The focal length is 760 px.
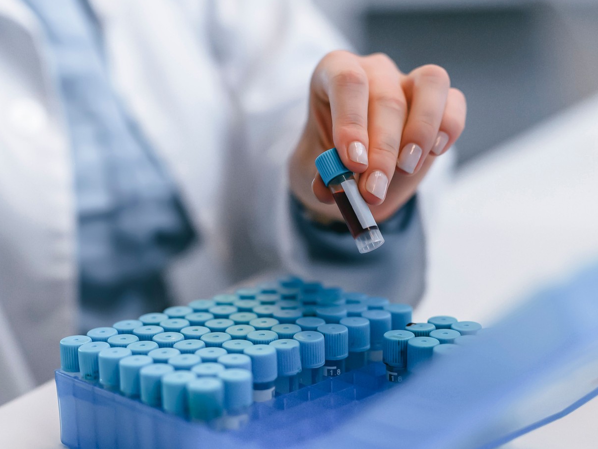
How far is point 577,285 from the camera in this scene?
247 mm

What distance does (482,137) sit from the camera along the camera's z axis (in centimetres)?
255

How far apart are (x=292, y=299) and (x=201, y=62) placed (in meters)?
0.40

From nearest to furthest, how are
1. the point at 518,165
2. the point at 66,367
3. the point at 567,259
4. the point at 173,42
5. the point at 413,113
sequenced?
the point at 66,367, the point at 413,113, the point at 567,259, the point at 173,42, the point at 518,165

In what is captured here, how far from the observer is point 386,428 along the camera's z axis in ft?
0.83

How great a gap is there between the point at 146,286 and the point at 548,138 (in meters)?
0.56

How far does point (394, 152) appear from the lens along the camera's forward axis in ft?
1.22

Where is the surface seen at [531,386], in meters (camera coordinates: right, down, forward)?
(0.08, 0.05, 0.24)

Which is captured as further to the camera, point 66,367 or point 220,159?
point 220,159

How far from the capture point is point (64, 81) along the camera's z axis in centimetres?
63

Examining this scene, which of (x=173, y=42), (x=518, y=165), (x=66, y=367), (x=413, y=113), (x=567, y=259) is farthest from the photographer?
(x=518, y=165)

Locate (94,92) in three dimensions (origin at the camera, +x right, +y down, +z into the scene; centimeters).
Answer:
(-17, -11, 64)

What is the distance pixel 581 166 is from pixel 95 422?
65 centimetres

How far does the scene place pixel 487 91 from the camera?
262 centimetres

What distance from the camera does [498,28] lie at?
252cm

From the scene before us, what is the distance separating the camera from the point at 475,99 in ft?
8.57

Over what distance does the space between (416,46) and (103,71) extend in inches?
82.6

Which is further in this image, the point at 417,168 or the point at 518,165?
the point at 518,165

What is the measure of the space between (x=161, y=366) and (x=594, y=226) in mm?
465

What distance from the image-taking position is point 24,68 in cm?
60

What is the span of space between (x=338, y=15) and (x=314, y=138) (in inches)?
81.6

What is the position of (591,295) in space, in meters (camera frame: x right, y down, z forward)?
(0.10, 0.02, 0.24)

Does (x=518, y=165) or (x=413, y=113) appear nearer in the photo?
(x=413, y=113)
